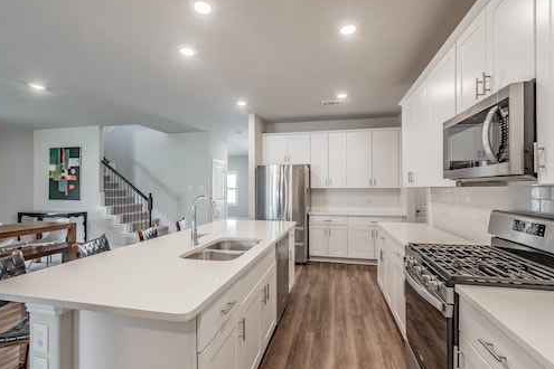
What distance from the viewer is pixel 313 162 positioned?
4.88 m

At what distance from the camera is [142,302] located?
108cm

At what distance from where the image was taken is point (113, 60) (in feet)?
9.74

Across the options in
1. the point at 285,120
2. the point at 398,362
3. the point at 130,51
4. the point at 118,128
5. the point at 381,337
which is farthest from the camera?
the point at 118,128

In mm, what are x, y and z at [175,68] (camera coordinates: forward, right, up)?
(3099, -1112, 1282)

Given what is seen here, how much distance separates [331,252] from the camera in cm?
463

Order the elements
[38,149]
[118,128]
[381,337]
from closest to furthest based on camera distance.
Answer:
[381,337] < [38,149] < [118,128]

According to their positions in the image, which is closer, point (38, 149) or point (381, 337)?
point (381, 337)

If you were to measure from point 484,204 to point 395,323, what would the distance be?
139cm

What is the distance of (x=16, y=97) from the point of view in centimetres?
430

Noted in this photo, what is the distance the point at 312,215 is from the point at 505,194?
10.4 ft

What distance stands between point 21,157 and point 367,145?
7579 mm

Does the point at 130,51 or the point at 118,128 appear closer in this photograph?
the point at 130,51

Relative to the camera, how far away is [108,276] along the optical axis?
1.41 meters

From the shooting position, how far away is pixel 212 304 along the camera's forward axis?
3.91 feet

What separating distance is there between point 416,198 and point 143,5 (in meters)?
4.37

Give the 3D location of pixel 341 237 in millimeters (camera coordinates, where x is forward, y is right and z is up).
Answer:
(4596, 1159, -936)

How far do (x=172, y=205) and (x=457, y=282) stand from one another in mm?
6626

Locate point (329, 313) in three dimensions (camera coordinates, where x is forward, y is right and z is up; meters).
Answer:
(2.78, 0.57, -1.38)

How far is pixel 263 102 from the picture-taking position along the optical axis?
425cm

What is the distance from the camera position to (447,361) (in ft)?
3.86

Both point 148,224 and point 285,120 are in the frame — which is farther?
point 148,224

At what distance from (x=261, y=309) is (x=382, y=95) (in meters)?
3.36
